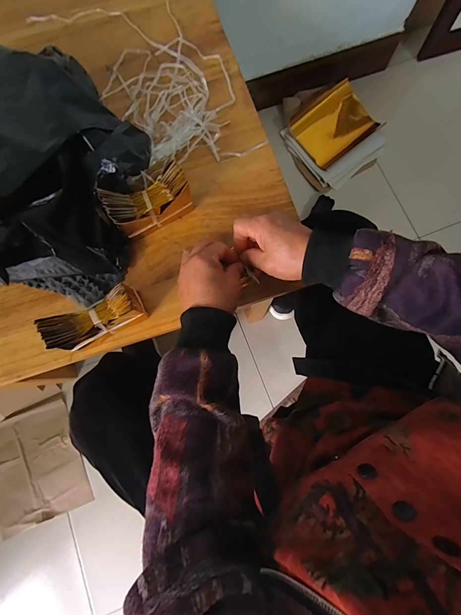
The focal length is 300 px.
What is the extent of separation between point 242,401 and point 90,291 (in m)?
0.542

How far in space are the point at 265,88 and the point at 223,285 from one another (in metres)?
0.957

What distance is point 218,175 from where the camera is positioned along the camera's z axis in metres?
0.441

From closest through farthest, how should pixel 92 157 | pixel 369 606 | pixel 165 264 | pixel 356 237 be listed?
1. pixel 369 606
2. pixel 356 237
3. pixel 92 157
4. pixel 165 264

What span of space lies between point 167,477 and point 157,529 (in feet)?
0.113

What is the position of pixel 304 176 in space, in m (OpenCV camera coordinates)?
(0.232, -0.410, 0.943)

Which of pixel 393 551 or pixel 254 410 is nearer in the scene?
pixel 393 551

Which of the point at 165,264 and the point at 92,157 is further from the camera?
the point at 165,264

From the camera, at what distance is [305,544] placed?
0.630ft

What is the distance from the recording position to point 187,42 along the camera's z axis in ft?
1.572

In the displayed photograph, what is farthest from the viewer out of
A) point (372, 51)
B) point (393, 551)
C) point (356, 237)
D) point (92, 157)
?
point (372, 51)

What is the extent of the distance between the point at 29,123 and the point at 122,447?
0.418 m

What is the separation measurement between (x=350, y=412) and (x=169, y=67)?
1.811ft

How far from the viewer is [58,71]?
1.205 ft

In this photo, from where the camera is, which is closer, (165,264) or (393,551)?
(393,551)

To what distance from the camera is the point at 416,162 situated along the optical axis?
1.109 meters

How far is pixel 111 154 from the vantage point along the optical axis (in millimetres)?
345

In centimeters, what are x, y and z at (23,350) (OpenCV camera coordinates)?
(-27.2, 5.6, 39.5)

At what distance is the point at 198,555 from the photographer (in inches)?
7.91

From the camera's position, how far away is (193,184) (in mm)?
439

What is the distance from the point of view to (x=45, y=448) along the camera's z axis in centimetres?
80.0

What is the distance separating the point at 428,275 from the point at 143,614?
336 millimetres

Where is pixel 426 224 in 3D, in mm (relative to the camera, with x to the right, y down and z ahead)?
(768, -323, 1182)
